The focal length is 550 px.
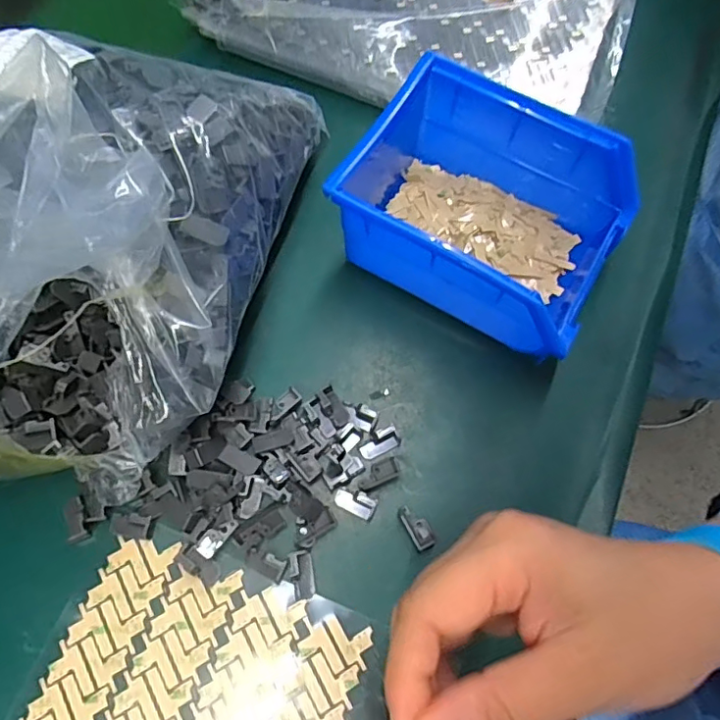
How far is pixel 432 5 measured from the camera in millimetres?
382

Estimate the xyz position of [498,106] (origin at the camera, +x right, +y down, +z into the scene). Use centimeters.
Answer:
(7.3, -13.4, 28.8)

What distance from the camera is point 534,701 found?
157 millimetres

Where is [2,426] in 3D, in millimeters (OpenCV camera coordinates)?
(-152, 28, 233)

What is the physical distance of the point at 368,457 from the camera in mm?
284

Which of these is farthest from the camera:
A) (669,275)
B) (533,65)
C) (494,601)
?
(533,65)

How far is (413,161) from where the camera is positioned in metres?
0.347

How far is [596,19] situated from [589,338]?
23.7 cm

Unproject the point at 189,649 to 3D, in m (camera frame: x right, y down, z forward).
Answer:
(-0.078, 0.134, 0.252)

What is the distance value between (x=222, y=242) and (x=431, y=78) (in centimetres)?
14.7

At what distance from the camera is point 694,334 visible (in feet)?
2.023

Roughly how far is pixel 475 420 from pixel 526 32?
27.4 centimetres

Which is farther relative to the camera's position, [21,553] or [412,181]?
[412,181]

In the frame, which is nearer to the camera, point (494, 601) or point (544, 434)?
point (494, 601)

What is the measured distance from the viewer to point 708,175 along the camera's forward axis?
1.766ft

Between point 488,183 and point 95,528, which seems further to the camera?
point 488,183

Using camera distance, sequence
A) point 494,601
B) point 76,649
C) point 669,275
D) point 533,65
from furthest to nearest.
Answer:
point 533,65
point 669,275
point 76,649
point 494,601

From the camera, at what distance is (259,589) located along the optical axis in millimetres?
263

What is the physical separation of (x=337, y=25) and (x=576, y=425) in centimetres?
30.1

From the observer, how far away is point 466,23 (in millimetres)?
375

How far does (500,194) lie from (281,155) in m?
0.132

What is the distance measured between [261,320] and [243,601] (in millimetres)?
149

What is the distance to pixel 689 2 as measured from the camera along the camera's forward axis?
0.425 m
